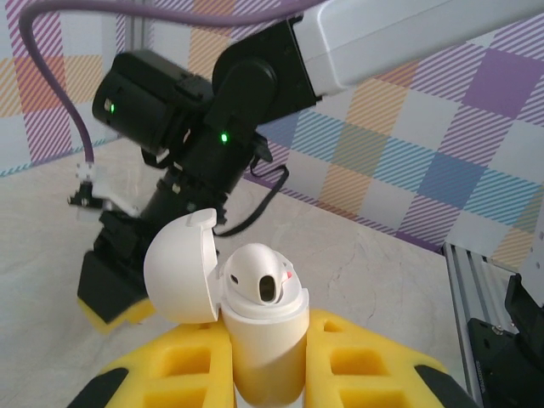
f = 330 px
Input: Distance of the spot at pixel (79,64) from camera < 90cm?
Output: Yes.
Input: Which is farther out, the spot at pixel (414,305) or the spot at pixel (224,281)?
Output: spot at pixel (414,305)
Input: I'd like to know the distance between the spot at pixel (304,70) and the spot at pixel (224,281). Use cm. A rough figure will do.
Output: 18
